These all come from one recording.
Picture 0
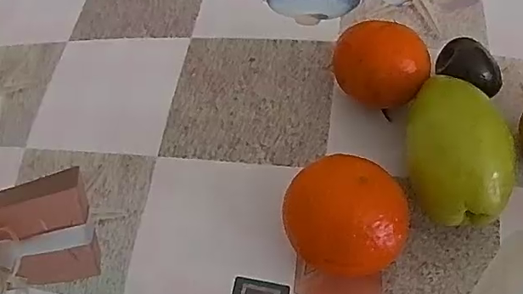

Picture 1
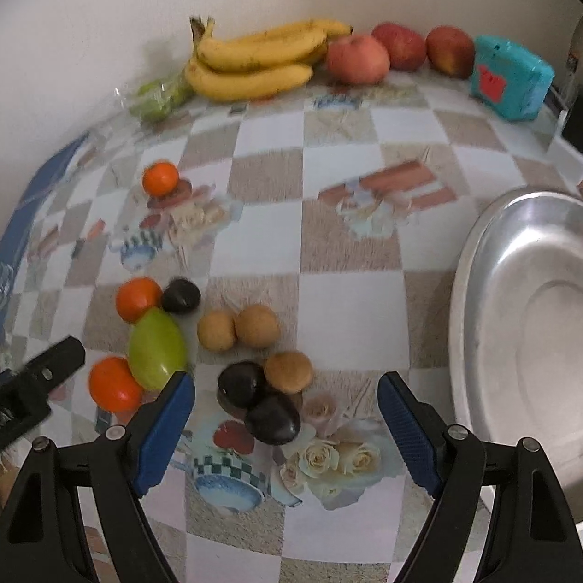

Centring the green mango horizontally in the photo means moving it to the right.
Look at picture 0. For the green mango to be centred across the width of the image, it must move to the left.
